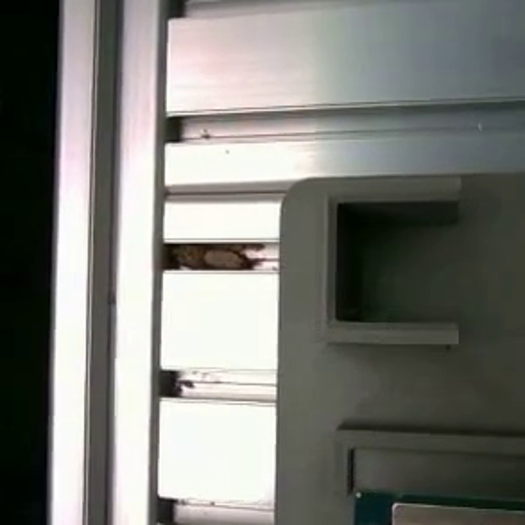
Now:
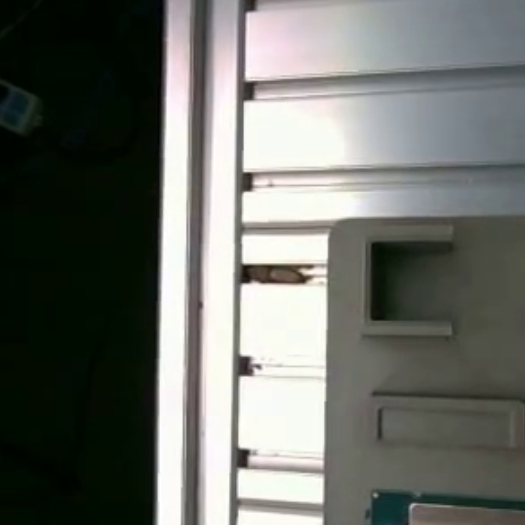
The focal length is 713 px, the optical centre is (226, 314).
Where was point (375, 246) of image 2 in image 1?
[343, 210]
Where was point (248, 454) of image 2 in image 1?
[174, 504]
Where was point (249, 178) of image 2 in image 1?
[177, 125]
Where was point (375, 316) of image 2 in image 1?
[346, 315]
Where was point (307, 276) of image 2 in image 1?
[254, 260]
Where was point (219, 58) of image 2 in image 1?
out of view
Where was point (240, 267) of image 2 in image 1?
[163, 247]
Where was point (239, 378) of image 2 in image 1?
[159, 401]
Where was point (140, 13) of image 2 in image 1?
out of view
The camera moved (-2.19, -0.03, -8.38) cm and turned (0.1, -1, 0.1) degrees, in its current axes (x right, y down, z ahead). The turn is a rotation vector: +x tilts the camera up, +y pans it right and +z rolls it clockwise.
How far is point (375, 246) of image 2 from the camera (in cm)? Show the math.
Match in image 1: (343, 210)
Lens distortion: small
With the camera's turn undone = (343, 210) rotated by (-0.1, 1, -0.1) degrees = (356, 211)
Disparity in y = 211 - 246 = -35 px
Pixels from centre = 211 - 314 = -103 px
Depth = (focal length × move down - pixels from centre × move ahead) / disparity = (713 × (-0.03) - (-103) × (-8.38)) / (-35) = (-21.39 - 863.14) / (-35) = -884.53 / (-35) = 25.3 cm
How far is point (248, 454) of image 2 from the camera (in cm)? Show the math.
Match in image 1: (174, 504)
Lens distortion: small
With the camera's turn undone = (174, 504) rotated by (-0.1, 1, -0.1) degrees = (187, 505)
Disparity in x = 187 - 248 = -61 px
Pixels from centre = 187 - 226 = -39 px
Depth = (focal length × move right - pixels from centre × move ahead) / disparity = (713 × (-2.19) - (-39) × (-8.38)) / (-61) = (-1561.47 - 326.82) / (-61) = -1888.29 / (-61) = 31.0 cm
